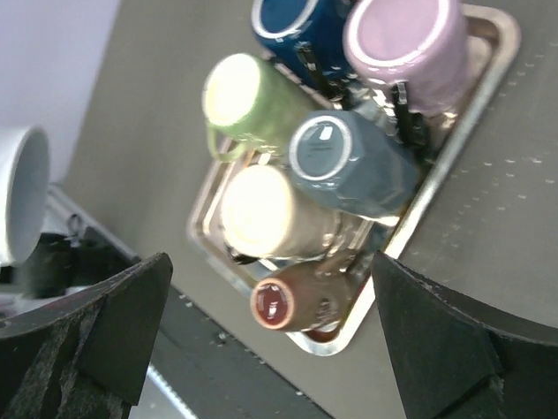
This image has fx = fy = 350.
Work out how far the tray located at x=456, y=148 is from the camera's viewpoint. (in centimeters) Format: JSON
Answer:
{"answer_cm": 29.1}
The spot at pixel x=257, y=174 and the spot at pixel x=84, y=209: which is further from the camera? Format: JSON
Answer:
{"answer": "spot at pixel x=84, y=209"}
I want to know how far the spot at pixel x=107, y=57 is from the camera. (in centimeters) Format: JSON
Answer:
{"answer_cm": 67.1}
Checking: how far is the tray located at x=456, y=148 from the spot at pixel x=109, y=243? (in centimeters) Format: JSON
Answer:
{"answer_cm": 52.9}
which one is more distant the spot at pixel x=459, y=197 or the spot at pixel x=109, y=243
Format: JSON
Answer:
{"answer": "spot at pixel x=109, y=243"}
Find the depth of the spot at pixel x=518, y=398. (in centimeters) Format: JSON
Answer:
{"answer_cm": 6.1}
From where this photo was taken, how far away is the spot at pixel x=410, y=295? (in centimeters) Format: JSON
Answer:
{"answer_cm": 10.7}
